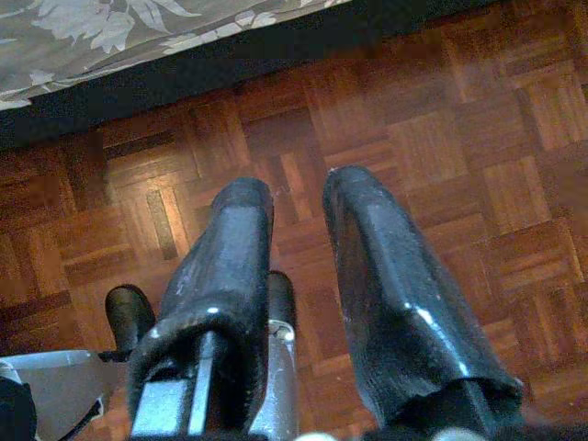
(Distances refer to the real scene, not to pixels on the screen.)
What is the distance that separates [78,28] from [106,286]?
44.7cm

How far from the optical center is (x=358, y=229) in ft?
0.227

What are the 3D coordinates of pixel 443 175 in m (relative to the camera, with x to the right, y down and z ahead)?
(0.296, -0.075, 0.723)

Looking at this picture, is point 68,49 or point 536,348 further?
point 536,348

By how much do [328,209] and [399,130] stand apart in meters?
0.672

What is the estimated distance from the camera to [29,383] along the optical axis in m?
0.332

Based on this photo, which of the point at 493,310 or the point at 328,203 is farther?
the point at 493,310

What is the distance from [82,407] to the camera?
0.386 metres

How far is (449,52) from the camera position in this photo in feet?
2.373

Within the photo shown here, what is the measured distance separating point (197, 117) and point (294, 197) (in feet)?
0.777

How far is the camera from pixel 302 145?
70.3 cm

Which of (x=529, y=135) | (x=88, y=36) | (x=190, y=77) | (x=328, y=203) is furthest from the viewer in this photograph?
(x=529, y=135)

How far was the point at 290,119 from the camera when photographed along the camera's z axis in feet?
2.308

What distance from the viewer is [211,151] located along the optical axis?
69.6cm

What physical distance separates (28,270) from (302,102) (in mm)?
601

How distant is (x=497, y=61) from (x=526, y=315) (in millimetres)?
509

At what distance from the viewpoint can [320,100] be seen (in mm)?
708

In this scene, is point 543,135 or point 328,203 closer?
point 328,203

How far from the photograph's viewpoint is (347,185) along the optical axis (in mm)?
83

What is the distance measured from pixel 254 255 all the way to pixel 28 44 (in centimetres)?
49.7

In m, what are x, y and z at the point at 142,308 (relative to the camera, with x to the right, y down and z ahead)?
(-0.270, 0.170, 0.666)

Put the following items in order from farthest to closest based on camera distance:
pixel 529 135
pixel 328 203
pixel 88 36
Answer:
pixel 529 135 → pixel 88 36 → pixel 328 203

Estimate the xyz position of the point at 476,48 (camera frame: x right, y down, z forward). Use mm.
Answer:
(364, -328, 727)
